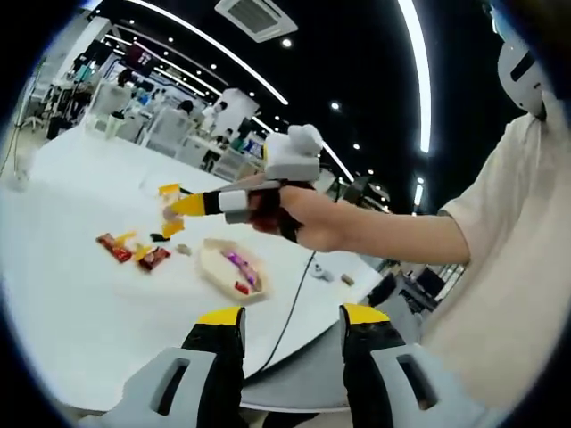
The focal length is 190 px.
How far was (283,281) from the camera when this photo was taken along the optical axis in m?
0.578

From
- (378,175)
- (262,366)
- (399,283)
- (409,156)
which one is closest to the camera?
(262,366)

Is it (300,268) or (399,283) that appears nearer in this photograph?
(300,268)

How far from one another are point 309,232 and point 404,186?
5.146 metres

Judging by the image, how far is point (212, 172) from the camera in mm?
2981

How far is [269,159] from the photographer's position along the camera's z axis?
0.722 feet

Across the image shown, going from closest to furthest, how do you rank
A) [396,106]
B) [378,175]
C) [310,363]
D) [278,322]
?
[310,363], [278,322], [396,106], [378,175]

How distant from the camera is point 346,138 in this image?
4.375 m

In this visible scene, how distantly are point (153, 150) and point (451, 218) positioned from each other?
2.301 meters

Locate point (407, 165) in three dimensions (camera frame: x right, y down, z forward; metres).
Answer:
(2.675, -1.198, 3.572)

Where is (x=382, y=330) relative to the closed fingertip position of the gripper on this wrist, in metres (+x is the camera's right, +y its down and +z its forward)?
(0.046, 0.002, -0.054)

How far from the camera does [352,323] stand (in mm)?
81

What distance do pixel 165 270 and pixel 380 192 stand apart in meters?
5.478

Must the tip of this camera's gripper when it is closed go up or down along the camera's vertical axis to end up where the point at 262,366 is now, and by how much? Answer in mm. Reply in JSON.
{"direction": "down", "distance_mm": 207}

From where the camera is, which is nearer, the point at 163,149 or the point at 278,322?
the point at 278,322

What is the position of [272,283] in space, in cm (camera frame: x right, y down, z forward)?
(-4.9, 19.0, 53.4)

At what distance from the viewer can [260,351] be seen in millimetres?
284

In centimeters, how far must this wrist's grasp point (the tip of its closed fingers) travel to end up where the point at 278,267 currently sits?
53.7

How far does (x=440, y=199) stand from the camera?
351.2cm

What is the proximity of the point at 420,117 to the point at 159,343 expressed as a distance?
2619mm

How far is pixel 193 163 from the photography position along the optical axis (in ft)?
8.778

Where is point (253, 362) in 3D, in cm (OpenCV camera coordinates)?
(-6.1, 24.8, 25.3)

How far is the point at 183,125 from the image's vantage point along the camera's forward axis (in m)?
1.729

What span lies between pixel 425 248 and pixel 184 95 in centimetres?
696.7

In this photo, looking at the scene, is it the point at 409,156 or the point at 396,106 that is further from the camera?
the point at 409,156

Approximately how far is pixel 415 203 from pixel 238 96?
5926mm

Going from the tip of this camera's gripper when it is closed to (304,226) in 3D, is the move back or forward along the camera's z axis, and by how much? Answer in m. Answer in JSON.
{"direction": "forward", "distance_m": 0.122}
